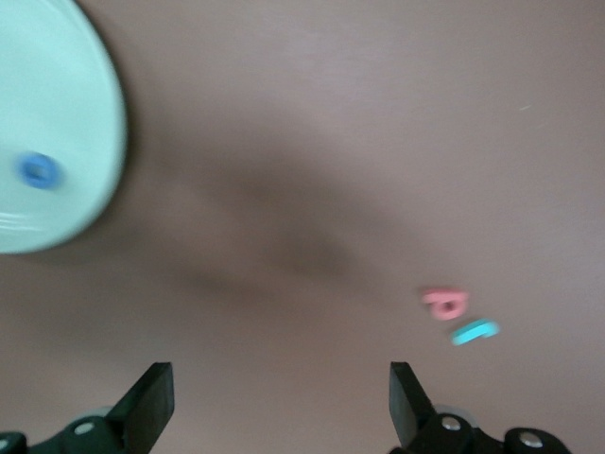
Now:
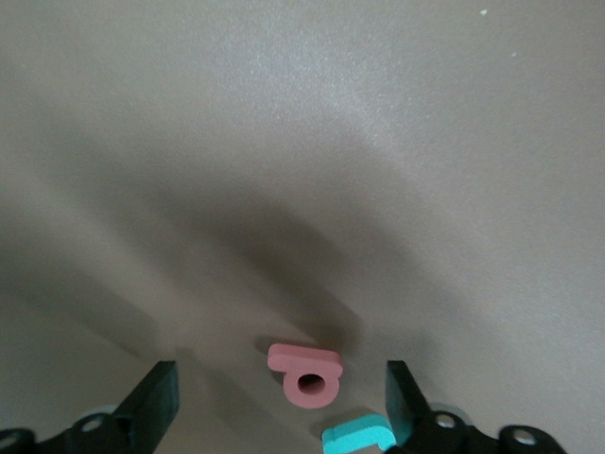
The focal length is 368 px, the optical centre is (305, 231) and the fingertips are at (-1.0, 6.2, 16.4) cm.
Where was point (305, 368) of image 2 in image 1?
[446, 298]
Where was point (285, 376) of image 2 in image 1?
[433, 305]
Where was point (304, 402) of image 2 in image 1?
[446, 316]
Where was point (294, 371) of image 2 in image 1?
[440, 300]
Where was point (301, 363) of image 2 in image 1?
[443, 296]
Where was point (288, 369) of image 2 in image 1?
[436, 300]
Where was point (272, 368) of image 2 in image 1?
[425, 302]
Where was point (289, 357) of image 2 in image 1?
[436, 294]
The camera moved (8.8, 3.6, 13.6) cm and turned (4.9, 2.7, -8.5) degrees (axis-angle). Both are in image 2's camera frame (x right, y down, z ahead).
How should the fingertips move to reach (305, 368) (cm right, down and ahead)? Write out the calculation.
Same point in image 1: (446, 298)
Lens distortion: small
Corrected for the turn = (446, 298) rotated by (-4.9, -2.7, 8.5) degrees = (416, 349)
Shift in x = 416 − 305 = 111 px
Pixels from centre = 416 − 305 = 111 px
Depth = (focal length × move right − pixels from centre × move ahead) ÷ shift = (368 × 8.8 − 111 × 13.6) ÷ 111 = (3238.4 − 1509.6) ÷ 111 = 1728.8 ÷ 111 = 15.6 cm
Right of the camera = (x − centre x) × depth ÷ focal length = (305 − 305) × 15.6 ÷ 368 = 0.0 cm
Down from the camera = (y − centre y) × depth ÷ focal length = (368 − 231) × 15.6 ÷ 368 = 5.8 cm
Offset = (right, down, depth) − fingertips = (0.0, 5.8, 15.6) − (-1.0, 6.2, 16.4) = (1.0, -0.4, -0.8) cm
Would the fingertips close on that exact spot? yes
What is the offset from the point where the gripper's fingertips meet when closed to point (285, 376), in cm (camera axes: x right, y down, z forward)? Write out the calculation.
Same point in image 1: (433, 305)
Lens distortion: small
Corrected for the turn = (433, 305) rotated by (-4.9, -2.7, 8.5) degrees = (402, 354)
Shift in x = 402 − 285 = 117 px
Pixels from centre = 402 − 305 = 97 px
Depth = (focal length × move right − pixels from centre × move ahead) ÷ shift = (368 × 8.8 − 97 × 13.6) ÷ 117 = (3238.4 − 1319.2) ÷ 117 = 1919.2 ÷ 117 = 16.4 cm
Right of the camera = (x − centre x) × depth ÷ focal length = (285 − 305) × 16.4 ÷ 368 = -0.9 cm
Down from the camera = (y − centre y) × depth ÷ focal length = (376 − 231) × 16.4 ÷ 368 = 6.5 cm
Offset = (right, down, depth) − fingertips = (-0.9, 6.5, 16.4) − (-1.0, 6.2, 16.4) = (0.1, 0.3, 0.0) cm
Would the fingertips close on that exact spot? yes
